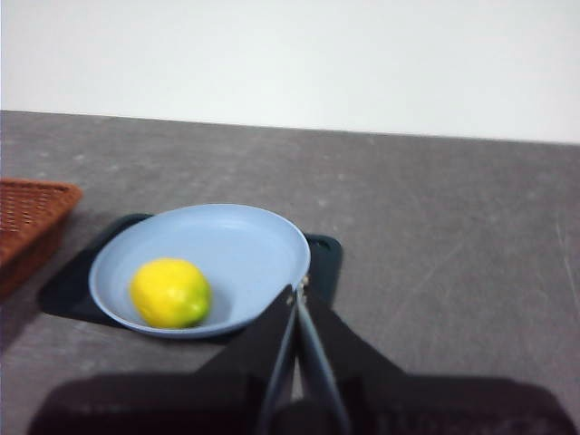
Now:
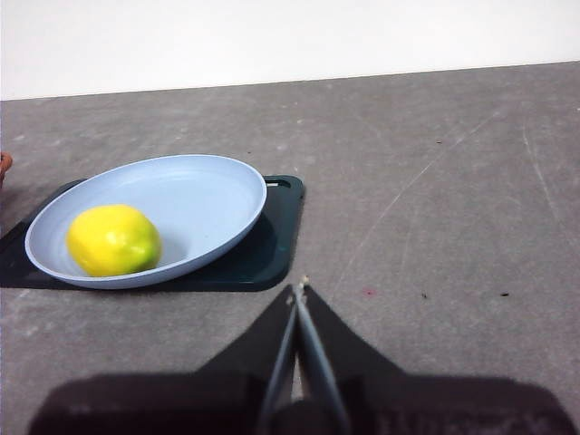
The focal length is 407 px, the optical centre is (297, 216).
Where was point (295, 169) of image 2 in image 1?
[335, 228]
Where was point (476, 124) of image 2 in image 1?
[511, 204]
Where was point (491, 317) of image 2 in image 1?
hidden
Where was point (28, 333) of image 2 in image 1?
[85, 368]
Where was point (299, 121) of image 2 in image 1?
[340, 176]
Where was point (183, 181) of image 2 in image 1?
[231, 230]
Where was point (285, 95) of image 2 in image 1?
[328, 145]
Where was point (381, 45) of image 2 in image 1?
[425, 108]
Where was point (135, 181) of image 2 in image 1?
[187, 225]
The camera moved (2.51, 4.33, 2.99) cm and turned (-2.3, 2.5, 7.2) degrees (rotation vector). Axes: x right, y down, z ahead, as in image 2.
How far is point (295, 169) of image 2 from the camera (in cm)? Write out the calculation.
In image 1: (335, 228)
Lens distortion: small
Corrected for the turn = (335, 228) rotated by (2.3, -2.5, -7.2) degrees = (317, 208)
Shift in y = 208 - 169 = 39 px
Pixels from centre = 208 - 216 = -8 px
Depth = (focal length * move down - pixels from centre * move ahead) / shift = (407 * 4.33 - (-8) * 2.99) / 39 = (1762.31 - (-23.92)) / 39 = 1786.23 / 39 = 45.8 cm
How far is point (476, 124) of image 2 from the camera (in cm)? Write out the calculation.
In image 1: (511, 204)
Lens distortion: small
Corrected for the turn = (511, 204) rotated by (2.3, -2.5, -7.2) degrees = (485, 163)
Shift in y = 163 - 124 = 39 px
Pixels from centre = 163 - 216 = -53 px
Depth = (focal length * move down - pixels from centre * move ahead) / shift = (407 * 4.33 - (-53) * 2.99) / 39 = (1762.31 - (-158.47)) / 39 = 1920.78 / 39 = 49.3 cm
